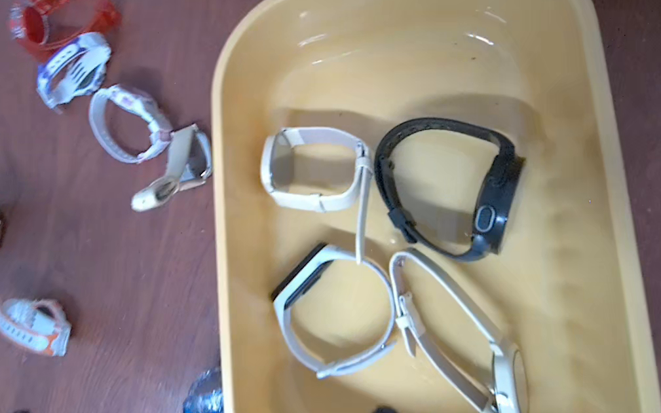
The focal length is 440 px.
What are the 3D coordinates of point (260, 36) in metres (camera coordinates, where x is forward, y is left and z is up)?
(0.246, 0.041, 0.090)

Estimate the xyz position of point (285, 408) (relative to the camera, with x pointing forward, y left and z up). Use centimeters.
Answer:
(27.1, 2.9, -11.3)

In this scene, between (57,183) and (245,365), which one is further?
(57,183)

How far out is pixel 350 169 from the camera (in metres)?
0.28

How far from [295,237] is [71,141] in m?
0.20

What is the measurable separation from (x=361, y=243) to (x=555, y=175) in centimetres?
9.9

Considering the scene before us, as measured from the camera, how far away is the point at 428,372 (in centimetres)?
26.6

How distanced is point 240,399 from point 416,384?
3.89 inches

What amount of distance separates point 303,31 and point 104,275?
21.8 centimetres

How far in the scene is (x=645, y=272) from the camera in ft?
0.84

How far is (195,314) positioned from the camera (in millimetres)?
293

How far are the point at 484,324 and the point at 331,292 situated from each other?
0.08m

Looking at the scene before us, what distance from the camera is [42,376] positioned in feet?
1.03

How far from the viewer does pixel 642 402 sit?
0.646 ft

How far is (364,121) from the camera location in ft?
0.92

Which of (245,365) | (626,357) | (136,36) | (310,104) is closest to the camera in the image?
(626,357)

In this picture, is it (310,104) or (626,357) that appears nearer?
(626,357)

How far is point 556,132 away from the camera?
0.834 feet

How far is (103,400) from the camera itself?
0.30 metres

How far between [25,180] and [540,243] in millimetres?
372

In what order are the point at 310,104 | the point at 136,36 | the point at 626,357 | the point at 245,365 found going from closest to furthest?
the point at 626,357 < the point at 245,365 < the point at 310,104 < the point at 136,36

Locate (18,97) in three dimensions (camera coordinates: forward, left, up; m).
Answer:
(0.339, 0.280, 0.093)
